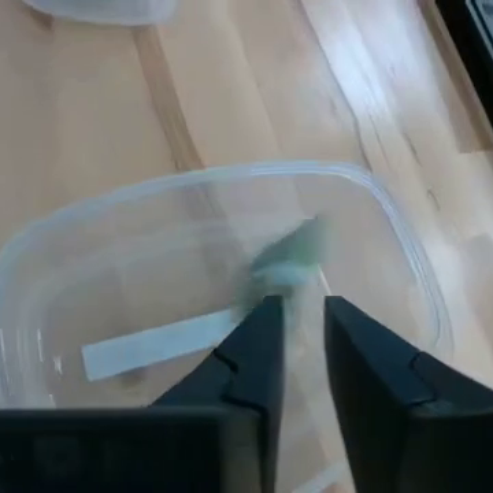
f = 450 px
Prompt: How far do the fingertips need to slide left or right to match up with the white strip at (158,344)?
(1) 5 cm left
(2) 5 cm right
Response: 1

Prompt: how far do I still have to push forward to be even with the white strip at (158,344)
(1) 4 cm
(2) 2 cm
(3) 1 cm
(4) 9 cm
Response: 1

